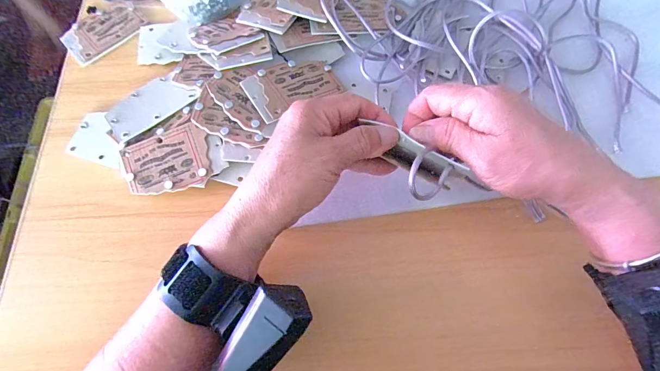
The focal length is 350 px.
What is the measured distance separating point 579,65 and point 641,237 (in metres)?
0.207

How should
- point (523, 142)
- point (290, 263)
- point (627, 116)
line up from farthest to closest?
point (627, 116), point (290, 263), point (523, 142)

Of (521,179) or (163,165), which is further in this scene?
(163,165)

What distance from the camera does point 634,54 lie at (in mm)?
341

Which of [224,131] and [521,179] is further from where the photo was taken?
[224,131]

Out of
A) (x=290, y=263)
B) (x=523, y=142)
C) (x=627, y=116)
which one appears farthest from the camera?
(x=627, y=116)

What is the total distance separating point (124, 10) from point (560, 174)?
0.450m

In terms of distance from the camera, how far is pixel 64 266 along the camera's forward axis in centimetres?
28.7

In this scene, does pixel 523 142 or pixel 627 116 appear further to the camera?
pixel 627 116

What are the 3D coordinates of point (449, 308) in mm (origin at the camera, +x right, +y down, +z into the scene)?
(96, 99, 281)

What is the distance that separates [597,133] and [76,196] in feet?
1.543

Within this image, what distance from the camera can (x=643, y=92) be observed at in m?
0.324

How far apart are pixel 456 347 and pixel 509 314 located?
0.166 ft

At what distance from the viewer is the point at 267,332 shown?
0.199m

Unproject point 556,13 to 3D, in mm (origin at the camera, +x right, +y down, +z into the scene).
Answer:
(235, -178, 361)

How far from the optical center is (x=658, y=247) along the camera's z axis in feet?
0.665

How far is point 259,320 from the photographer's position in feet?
0.660

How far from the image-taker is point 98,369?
20.9 cm

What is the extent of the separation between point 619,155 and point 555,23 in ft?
0.494

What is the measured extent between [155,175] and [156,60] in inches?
5.52

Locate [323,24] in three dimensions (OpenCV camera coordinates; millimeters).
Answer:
(-6, -160, 345)

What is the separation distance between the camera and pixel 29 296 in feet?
0.918

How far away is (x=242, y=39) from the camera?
1.070 ft
